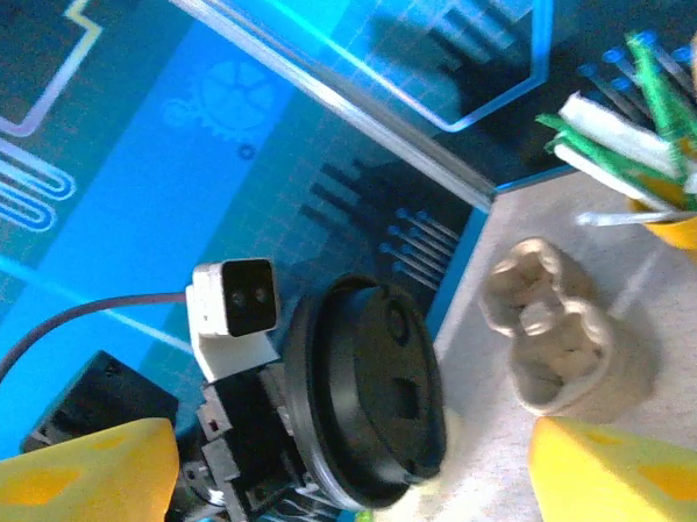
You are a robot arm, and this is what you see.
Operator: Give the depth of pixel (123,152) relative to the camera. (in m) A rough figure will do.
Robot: 0.70 m
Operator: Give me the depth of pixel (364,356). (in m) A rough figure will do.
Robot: 0.15 m
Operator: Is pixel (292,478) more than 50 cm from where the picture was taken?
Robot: no
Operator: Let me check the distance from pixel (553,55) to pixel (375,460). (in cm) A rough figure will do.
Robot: 58 cm
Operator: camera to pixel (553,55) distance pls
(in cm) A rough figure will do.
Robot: 56 cm
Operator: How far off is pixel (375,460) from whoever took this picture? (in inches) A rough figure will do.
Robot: 6 in
